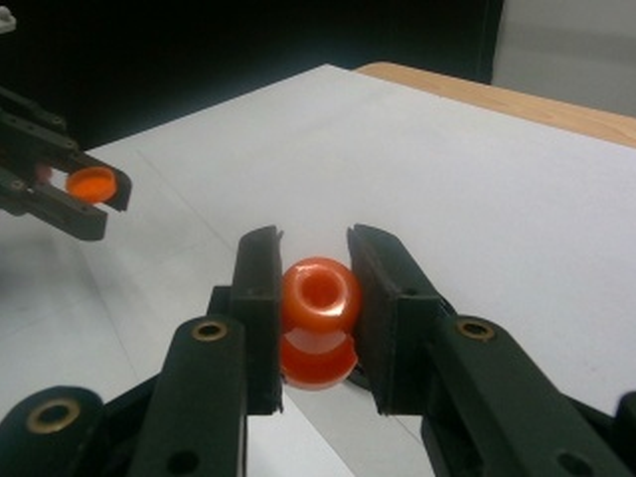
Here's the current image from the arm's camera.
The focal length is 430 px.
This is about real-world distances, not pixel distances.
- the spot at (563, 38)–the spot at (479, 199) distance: 1485 millimetres.
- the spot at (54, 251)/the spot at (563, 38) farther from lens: The spot at (563, 38).
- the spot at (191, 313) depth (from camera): 258 millimetres.
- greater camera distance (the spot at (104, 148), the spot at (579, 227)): The spot at (104, 148).
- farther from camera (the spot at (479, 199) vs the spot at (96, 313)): The spot at (479, 199).
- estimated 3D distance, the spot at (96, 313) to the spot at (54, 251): 93 millimetres.
